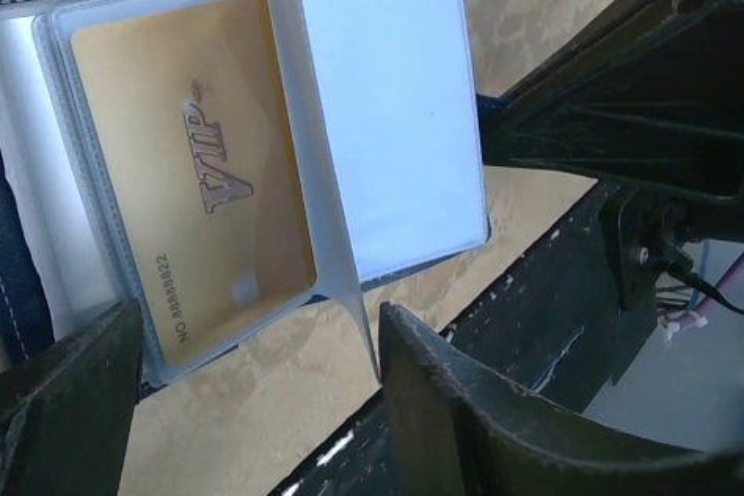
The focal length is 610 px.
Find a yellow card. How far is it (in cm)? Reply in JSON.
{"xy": [182, 85], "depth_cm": 14.4}
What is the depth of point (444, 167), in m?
0.191
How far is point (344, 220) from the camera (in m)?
0.175
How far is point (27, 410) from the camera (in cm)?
8.3
